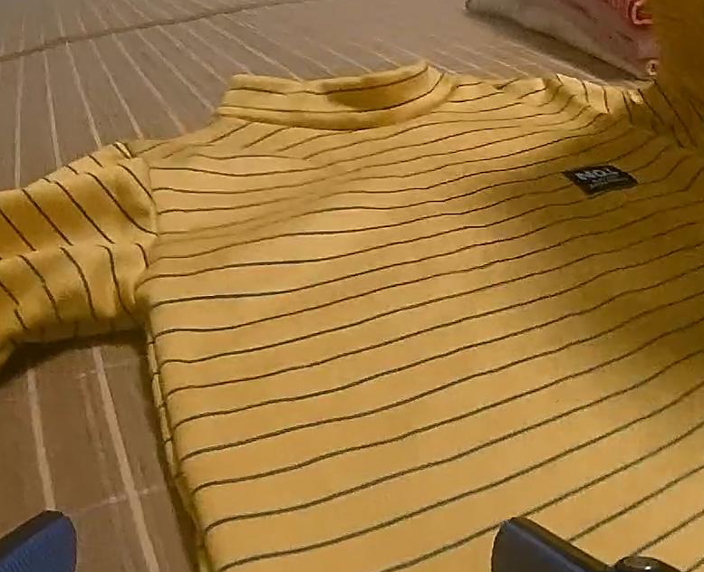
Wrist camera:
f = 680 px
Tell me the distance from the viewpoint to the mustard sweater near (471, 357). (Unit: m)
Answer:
0.250 m
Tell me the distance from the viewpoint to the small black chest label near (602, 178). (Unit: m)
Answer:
0.363 m
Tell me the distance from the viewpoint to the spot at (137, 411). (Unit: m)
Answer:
0.242 m
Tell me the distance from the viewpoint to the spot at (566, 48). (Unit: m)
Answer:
0.636 m
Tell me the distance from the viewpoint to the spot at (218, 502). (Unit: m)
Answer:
0.193 m
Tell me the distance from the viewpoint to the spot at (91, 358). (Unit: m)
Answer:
0.266 m
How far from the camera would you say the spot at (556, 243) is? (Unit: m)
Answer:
0.313 m
